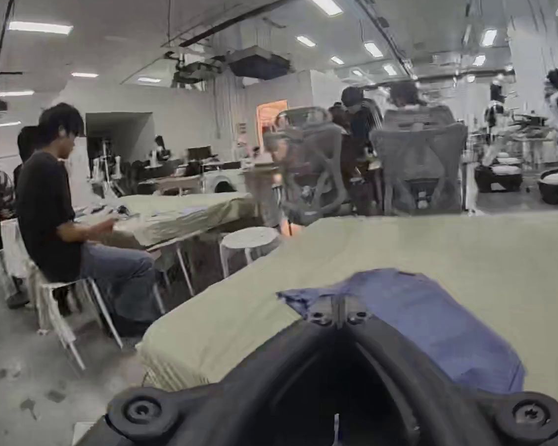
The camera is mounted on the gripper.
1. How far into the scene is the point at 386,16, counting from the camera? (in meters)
It's 6.3 m away.
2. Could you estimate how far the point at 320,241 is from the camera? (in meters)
Somewhere near 1.2 m.
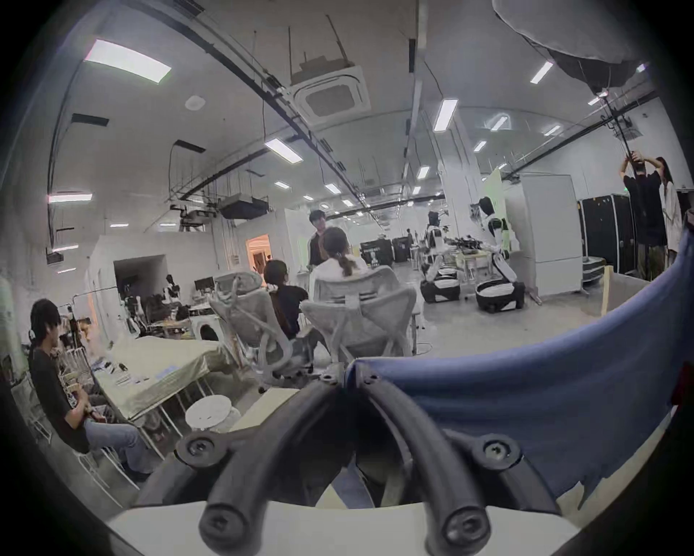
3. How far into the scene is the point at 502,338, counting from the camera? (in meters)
It's 1.7 m away.
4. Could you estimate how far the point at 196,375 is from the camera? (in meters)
Somewhere near 1.2 m.
